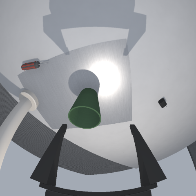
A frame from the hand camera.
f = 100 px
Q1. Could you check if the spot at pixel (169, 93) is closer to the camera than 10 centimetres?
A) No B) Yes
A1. A)

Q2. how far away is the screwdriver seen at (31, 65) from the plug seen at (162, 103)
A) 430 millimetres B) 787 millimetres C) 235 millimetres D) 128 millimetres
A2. A)

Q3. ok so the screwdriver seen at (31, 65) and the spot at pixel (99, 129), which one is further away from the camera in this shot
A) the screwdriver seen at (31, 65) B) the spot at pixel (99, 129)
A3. B)

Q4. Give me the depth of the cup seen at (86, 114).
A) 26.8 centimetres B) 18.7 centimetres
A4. A)

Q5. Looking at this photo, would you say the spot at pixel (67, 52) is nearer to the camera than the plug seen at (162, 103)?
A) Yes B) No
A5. A)

